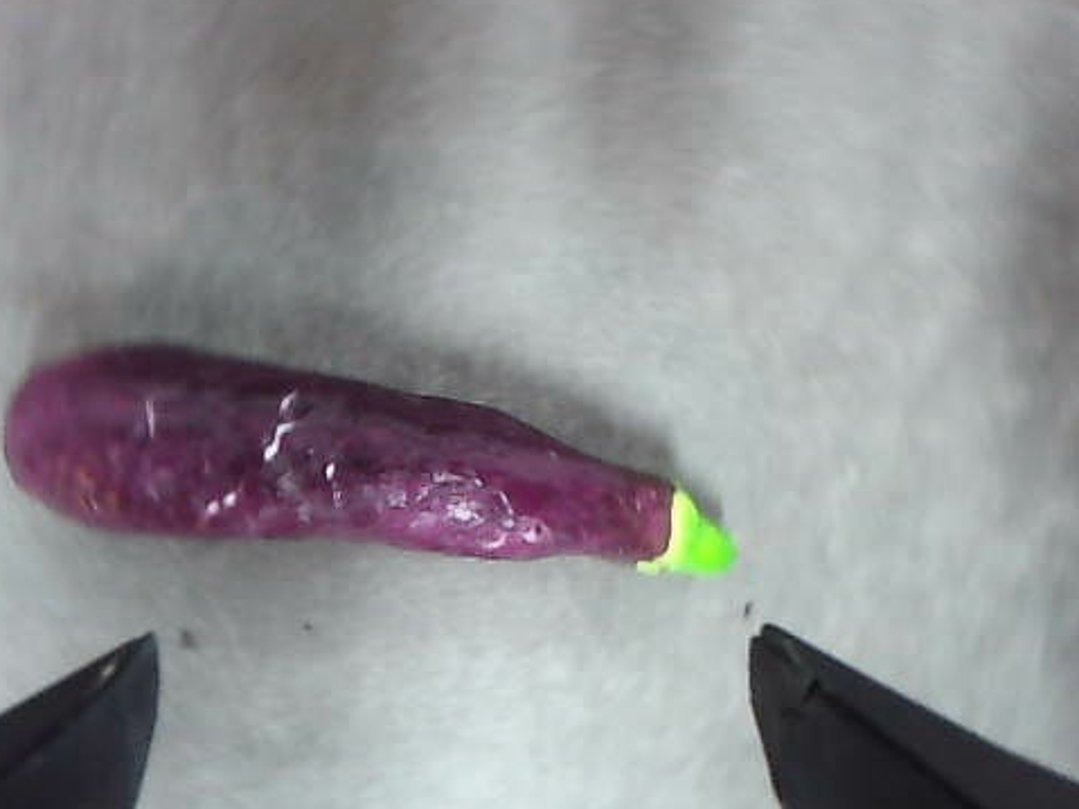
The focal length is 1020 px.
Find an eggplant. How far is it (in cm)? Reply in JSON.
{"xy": [156, 438], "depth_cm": 20.3}
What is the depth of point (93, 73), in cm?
22.4
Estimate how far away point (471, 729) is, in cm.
26.8
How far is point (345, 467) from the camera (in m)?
0.211
